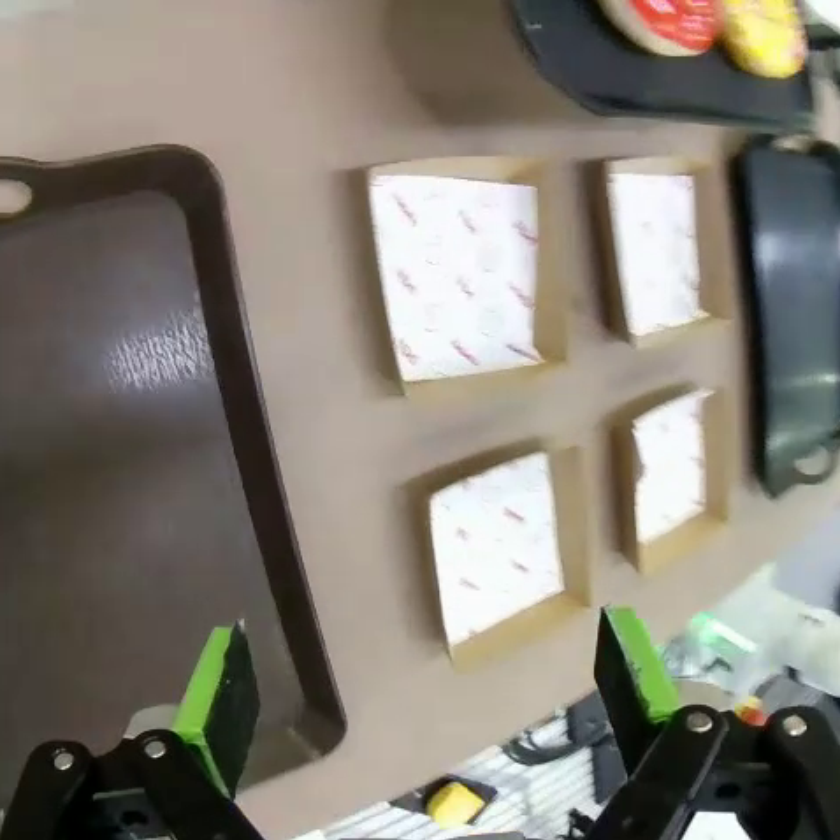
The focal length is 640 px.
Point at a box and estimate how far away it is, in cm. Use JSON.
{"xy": [429, 297], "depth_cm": 40.1}
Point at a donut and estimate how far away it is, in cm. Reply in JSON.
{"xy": [668, 27], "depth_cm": 28.6}
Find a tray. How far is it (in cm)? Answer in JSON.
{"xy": [81, 505], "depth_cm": 30.9}
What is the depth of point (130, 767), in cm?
8.5
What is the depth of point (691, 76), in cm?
32.6
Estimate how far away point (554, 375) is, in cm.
45.7
